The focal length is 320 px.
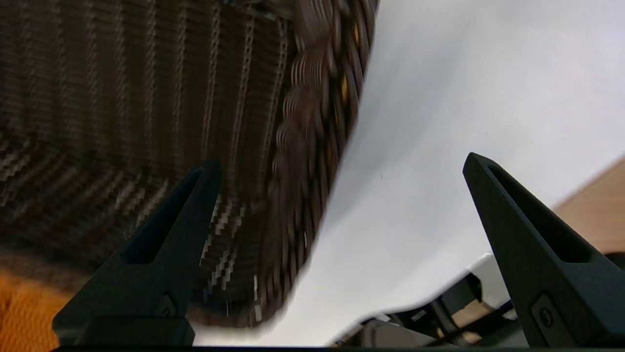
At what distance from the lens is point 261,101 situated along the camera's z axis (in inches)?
9.68

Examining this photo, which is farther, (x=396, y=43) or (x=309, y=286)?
(x=309, y=286)

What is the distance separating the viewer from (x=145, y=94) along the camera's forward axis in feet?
0.842

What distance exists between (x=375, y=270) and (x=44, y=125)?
323 millimetres

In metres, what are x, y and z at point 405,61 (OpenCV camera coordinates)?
(0.070, -0.088, 0.237)

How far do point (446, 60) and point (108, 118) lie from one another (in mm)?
278

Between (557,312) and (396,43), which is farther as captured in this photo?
(396,43)

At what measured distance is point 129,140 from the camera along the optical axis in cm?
27.1

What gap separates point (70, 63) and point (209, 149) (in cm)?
13.1

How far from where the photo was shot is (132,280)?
7.2 centimetres

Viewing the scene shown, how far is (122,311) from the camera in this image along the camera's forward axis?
0.214 ft

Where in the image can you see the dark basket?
(122, 98)

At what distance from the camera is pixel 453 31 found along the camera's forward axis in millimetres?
227

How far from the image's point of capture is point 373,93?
246mm

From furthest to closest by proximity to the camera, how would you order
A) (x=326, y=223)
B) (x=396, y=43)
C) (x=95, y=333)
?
(x=326, y=223)
(x=396, y=43)
(x=95, y=333)

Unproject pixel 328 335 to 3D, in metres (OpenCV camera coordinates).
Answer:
(0.016, 0.162, 0.324)

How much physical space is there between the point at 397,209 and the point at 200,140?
0.178 m

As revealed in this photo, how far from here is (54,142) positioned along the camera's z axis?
278 millimetres
